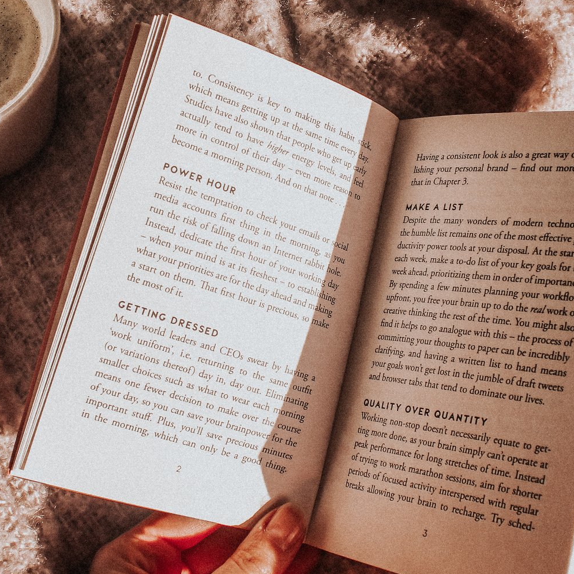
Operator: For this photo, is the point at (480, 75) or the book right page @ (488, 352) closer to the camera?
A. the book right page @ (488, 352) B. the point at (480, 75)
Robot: A
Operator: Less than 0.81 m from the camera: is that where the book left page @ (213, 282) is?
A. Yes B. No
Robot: A
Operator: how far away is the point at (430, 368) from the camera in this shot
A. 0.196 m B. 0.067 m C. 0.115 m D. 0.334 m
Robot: D
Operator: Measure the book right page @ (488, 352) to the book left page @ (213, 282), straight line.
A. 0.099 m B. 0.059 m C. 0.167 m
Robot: A
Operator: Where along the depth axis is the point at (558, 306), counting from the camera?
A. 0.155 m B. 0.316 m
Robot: B
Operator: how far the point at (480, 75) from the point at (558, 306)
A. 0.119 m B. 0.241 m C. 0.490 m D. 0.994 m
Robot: A
